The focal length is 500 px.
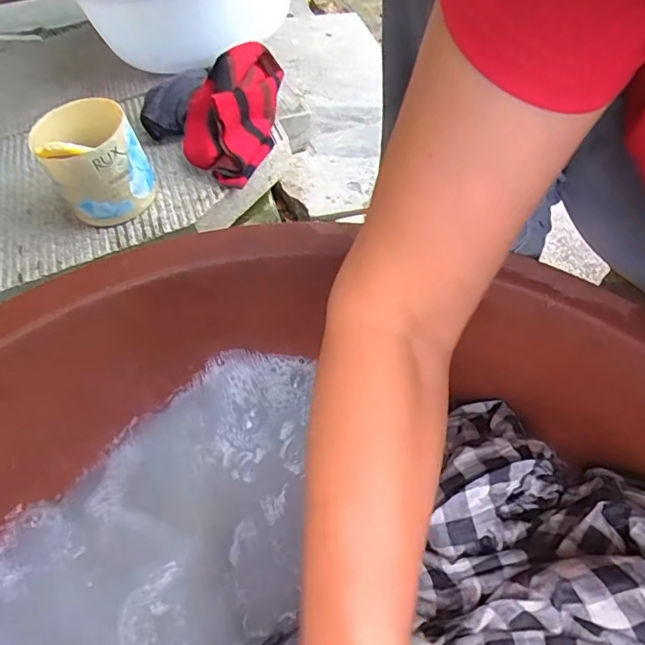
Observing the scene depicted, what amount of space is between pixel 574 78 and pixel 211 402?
0.360 metres

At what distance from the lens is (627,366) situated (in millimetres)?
361

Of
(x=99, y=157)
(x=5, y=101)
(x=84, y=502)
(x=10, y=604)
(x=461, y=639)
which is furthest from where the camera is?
(x=5, y=101)

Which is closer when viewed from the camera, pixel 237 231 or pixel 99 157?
pixel 237 231

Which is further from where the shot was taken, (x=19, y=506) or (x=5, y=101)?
(x=5, y=101)

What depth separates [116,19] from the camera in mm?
648

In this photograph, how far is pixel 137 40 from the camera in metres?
0.703

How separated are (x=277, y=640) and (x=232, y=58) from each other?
573 mm

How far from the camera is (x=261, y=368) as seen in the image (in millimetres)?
462

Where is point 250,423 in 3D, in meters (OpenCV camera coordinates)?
(-0.063, 0.088, 0.436)

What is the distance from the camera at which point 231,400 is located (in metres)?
0.443

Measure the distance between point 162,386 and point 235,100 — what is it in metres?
0.316

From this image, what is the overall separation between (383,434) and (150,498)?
24.5 cm

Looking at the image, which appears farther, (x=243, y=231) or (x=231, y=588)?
(x=243, y=231)

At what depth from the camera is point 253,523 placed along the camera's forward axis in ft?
1.292

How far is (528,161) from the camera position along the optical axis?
0.194 m

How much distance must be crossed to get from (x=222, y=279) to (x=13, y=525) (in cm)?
25.4

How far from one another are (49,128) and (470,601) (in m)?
0.604

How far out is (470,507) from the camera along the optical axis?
33.6 cm

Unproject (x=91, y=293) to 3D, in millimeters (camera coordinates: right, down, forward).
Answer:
(-172, -22, 371)

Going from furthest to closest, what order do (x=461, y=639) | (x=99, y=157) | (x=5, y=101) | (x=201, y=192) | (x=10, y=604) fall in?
(x=5, y=101) > (x=201, y=192) > (x=99, y=157) > (x=10, y=604) > (x=461, y=639)

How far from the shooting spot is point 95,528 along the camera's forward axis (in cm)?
39.1

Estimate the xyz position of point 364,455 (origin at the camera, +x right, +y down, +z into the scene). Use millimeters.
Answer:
(21, 65, 241)
